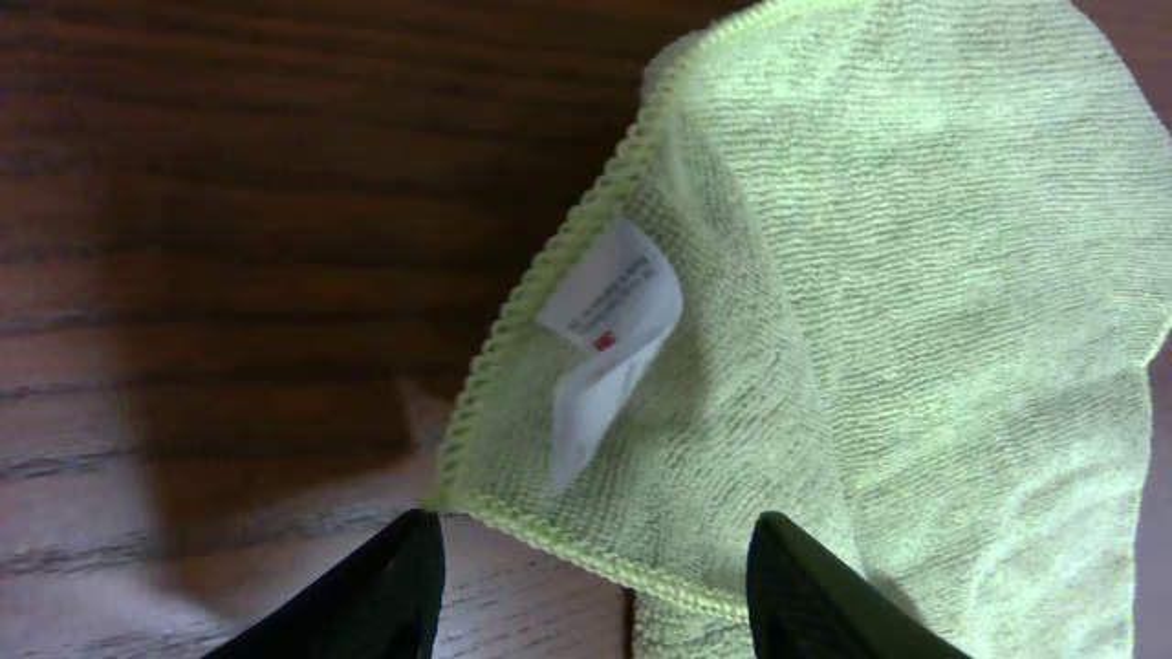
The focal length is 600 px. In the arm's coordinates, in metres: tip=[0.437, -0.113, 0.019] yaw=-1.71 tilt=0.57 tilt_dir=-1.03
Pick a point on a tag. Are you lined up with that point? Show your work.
Tag: at (612, 310)
Going straight down, the gripper lands at: (569, 526)
Error right in the picture ≈ 0.004 m
Error up in the picture ≈ 0.037 m
Picture right, in the arm's axes = (cos(yaw), sin(yaw)) = (cos(-1.71), sin(-1.71)) = (-0.139, -0.990)
Picture up, in the arm's axes = (-sin(yaw), cos(yaw)) = (0.990, -0.139)
Move = error right × picture right + error up × picture up = 0.004 × (-0.139, -0.990) + 0.037 × (0.990, -0.139) = (0.036, -0.009) m
Target = tip + move = (0.437, -0.113) + (0.036, -0.009) = (0.473, -0.122) m
Distance to move = √(0.036² + (-0.009)²) = 0.037 m
Lined up (within 0.02 m)? 0.037 ≥ 0.02, so no
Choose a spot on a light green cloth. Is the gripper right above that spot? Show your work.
Light green cloth: at (889, 171)
Going straight down, the gripper lands at: (569, 526)
Error right in the picture ≈ 0.094 m
Error up in the picture ≈ 0.069 m
Picture right, in the arm's axes = (cos(yaw), sin(yaw)) = (cos(-1.71), sin(-1.71)) = (-0.139, -0.990)
Picture up, in the arm's axes = (-sin(yaw), cos(yaw)) = (0.990, -0.139)
Move = error right × picture right + error up × picture up = 0.094 × (-0.139, -0.990) + 0.069 × (0.990, -0.139) = (0.055, -0.103) m
Target = tip + move = (0.437, -0.113) + (0.055, -0.103) = (0.492, -0.216) m
Distance to move = √(0.055² + (-0.103)²) = 0.117 m
Lined up (within 0.02 m)? 0.117 ≥ 0.02, so no
